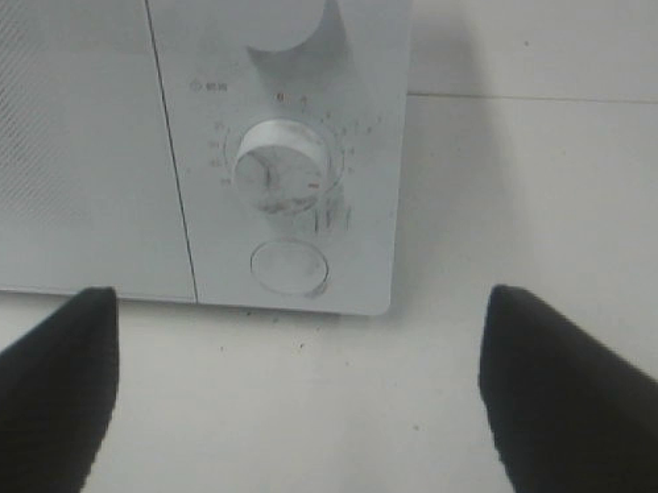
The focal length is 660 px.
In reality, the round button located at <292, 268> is 3 cm wide.
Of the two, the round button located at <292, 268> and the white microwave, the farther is the round button.
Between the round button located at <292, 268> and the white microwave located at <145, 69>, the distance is 11 cm.
